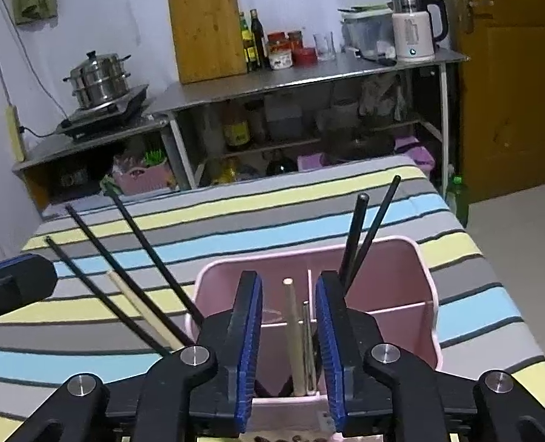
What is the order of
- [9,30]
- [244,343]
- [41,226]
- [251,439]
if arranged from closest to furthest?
[244,343], [251,439], [41,226], [9,30]

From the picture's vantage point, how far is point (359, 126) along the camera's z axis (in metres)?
1.525

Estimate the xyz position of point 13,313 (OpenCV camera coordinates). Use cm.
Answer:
(-40.6, 15.3, 47.1)

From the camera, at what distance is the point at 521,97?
4.321 ft

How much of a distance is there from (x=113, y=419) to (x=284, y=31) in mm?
1685

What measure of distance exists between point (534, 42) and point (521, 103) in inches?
11.59

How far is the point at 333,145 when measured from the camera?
58.93 inches

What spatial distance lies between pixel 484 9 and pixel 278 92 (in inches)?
37.40

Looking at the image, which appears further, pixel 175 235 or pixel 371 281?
pixel 175 235

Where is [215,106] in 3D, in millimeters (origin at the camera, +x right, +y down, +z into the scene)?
(-248, -490, 1538)

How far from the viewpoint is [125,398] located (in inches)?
2.87

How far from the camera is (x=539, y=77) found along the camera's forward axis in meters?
1.265

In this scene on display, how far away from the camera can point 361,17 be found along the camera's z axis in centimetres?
126.8

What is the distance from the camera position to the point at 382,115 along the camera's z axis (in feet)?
5.034

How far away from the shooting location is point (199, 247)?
532mm

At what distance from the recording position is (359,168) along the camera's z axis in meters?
0.635

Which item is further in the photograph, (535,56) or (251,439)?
(535,56)

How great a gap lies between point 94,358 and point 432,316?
369 mm

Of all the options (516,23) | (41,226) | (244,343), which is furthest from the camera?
(516,23)

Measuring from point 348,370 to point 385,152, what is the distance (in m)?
1.411

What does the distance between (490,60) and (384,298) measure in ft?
4.716

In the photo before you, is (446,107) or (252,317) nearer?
(252,317)

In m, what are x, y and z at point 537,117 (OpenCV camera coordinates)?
(1.237, -0.459, 1.371)
